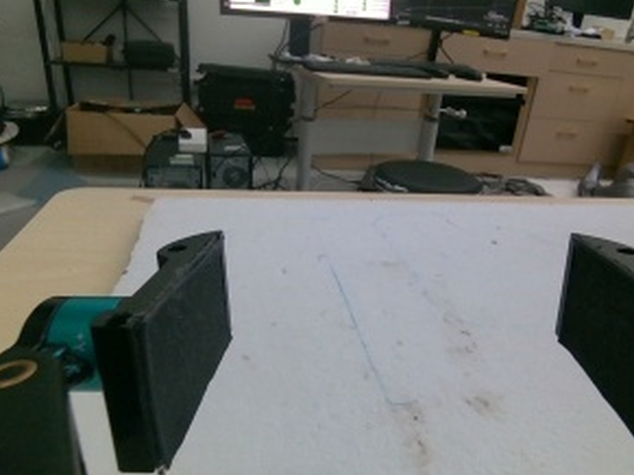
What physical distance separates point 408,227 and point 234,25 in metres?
2.890

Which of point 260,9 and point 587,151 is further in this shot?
point 587,151

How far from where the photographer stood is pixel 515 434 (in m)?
0.208

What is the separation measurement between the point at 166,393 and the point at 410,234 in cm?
35.8

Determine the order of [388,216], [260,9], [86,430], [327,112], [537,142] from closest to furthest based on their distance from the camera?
1. [86,430]
2. [388,216]
3. [260,9]
4. [327,112]
5. [537,142]

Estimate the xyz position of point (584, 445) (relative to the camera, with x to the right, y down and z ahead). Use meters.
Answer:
(0.122, 0.094, 0.205)

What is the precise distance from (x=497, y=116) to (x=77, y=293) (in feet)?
9.398

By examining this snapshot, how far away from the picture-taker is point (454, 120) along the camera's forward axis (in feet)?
9.112

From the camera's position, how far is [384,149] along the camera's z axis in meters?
2.636

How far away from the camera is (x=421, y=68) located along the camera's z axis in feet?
6.182

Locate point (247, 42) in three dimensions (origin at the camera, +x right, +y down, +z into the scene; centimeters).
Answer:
(-43.1, -122.1, 299.5)

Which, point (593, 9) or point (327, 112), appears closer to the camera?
point (327, 112)

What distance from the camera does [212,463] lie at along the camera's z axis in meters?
0.188

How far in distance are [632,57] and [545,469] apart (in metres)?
3.251

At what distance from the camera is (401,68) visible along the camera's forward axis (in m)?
1.843

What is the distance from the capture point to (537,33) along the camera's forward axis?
8.301 feet

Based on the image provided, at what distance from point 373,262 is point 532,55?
269.8 cm

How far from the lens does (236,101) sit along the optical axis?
269.3 cm

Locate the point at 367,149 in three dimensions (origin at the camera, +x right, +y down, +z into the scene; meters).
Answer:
(0.283, -0.491, 2.626)

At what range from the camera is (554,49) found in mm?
2570

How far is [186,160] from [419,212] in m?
1.345

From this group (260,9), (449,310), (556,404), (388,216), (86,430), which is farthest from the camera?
(260,9)

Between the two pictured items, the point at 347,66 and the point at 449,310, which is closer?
the point at 449,310
